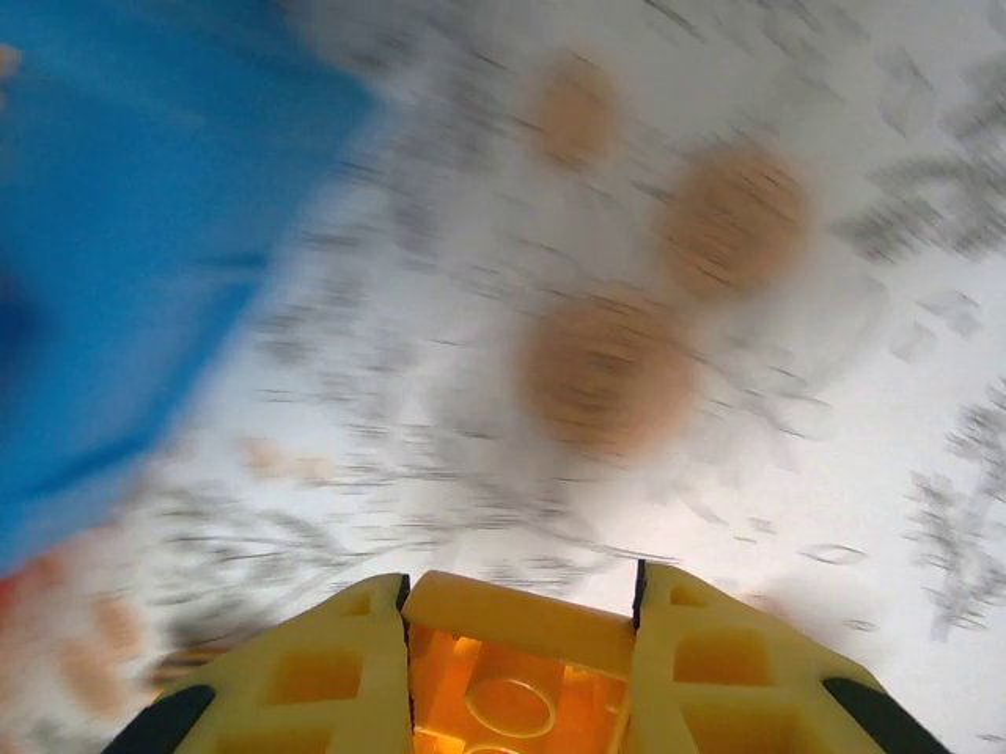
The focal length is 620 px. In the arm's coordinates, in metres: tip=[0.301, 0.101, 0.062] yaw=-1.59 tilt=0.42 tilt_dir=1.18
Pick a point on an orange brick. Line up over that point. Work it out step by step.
Orange brick: pixel (511, 691)
Going straight down, the gripper lands at: (604, 466)
Offset right in the image ~ 0.006 m, ignoring height (the point only appears left of the landing spot because of the viewpoint)
Offset up in the image ~ -0.001 m
Image right, in the arm's axes = (cos(yaw), sin(yaw)) = (cos(-1.59), sin(-1.59)) = (-0.019, -1.000)
Image up, in the arm's axes = (-sin(yaw), cos(yaw)) = (1.000, -0.019)
Move = offset right * image right + offset up * image up = 0.006 * (-0.019, -1.000) + (-0.001) * (1.000, -0.019) = (-0.001, -0.006) m
New position = tip + move = (0.301, 0.101) + (-0.001, -0.006) = (0.300, 0.095) m
Length of the move = sqrt((-0.001)**2 + (-0.006)**2) = 0.006 m
Lined up already (within 0.02 m)? 0.006 < 0.02, so yes
